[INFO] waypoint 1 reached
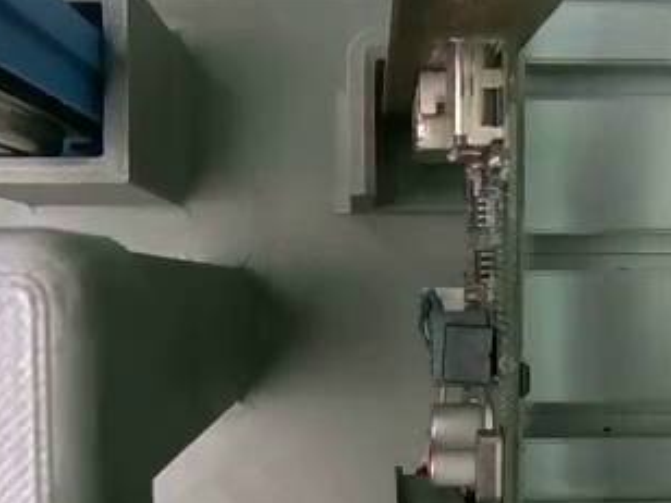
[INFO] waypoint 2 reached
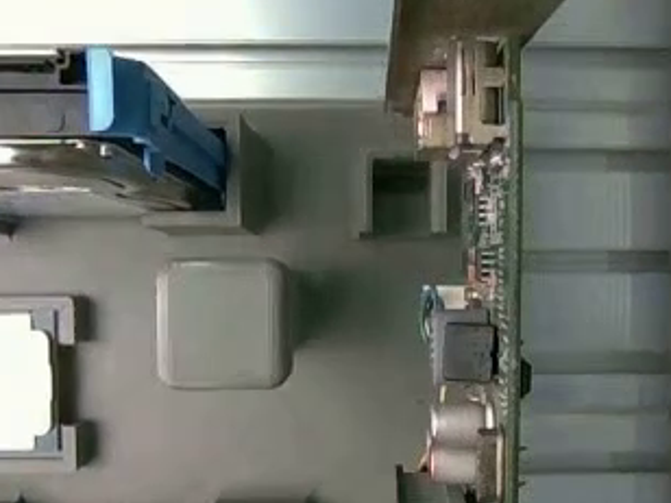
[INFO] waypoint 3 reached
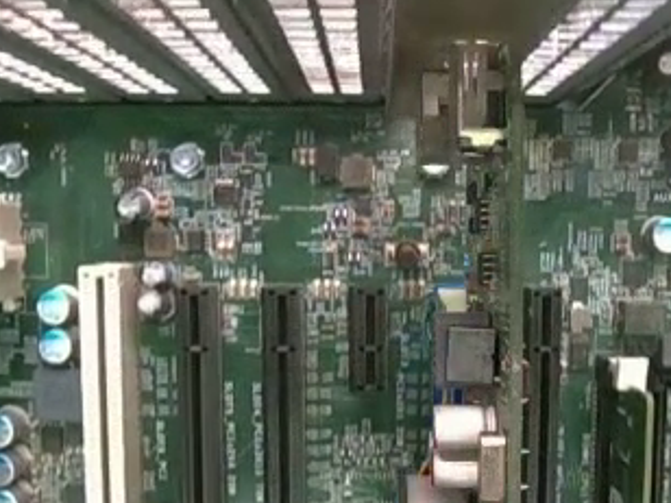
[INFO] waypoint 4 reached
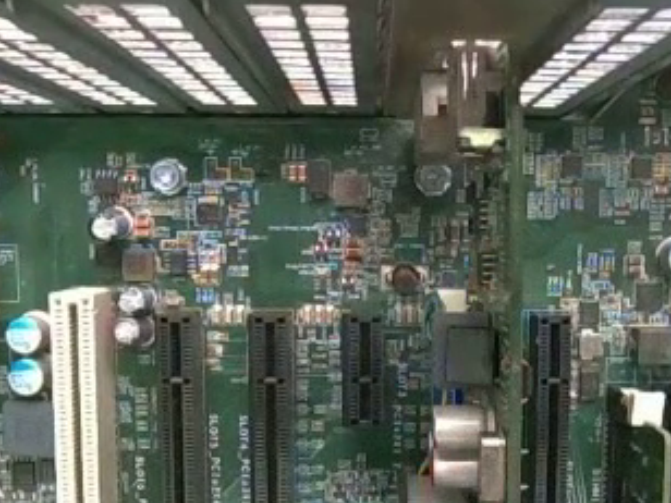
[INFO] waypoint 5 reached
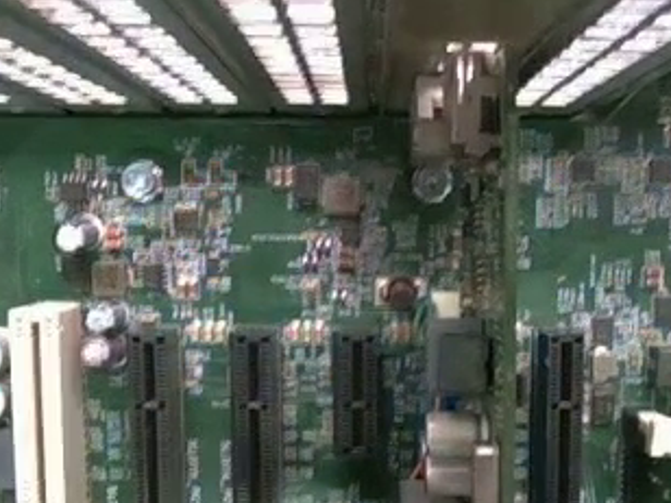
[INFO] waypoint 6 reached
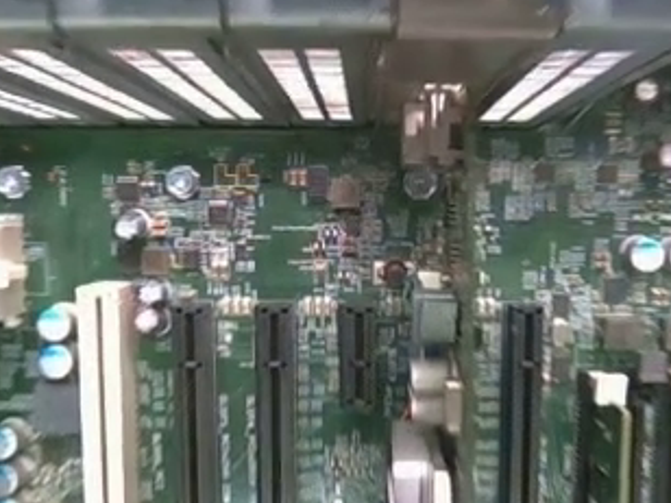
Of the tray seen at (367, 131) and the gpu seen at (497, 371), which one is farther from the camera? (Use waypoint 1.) The tray
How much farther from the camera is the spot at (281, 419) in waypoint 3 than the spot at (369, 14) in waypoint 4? 10.3 cm
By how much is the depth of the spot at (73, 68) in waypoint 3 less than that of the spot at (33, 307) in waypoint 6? 5.3 cm
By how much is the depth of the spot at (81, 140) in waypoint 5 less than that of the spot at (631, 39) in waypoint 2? 15.1 cm
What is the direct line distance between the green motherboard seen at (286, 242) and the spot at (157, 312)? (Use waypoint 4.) Approx. 3.2 cm
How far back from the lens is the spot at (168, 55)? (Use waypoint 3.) Approx. 15.2 cm
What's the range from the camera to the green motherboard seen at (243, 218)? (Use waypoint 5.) Approx. 17.6 cm
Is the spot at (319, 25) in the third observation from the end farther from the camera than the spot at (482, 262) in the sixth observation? No
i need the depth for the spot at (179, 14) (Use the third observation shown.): Approx. 12.4 cm
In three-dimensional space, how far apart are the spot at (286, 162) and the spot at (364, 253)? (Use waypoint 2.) Approx. 4.6 cm
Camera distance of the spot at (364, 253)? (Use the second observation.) Approx. 32.8 cm
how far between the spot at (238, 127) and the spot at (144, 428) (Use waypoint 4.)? Approx. 7.1 cm
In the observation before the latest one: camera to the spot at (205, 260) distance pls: Approx. 17.7 cm
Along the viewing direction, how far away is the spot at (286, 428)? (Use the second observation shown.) Approx. 32.7 cm
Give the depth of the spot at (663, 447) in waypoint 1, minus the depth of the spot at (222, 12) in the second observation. -14.4 cm
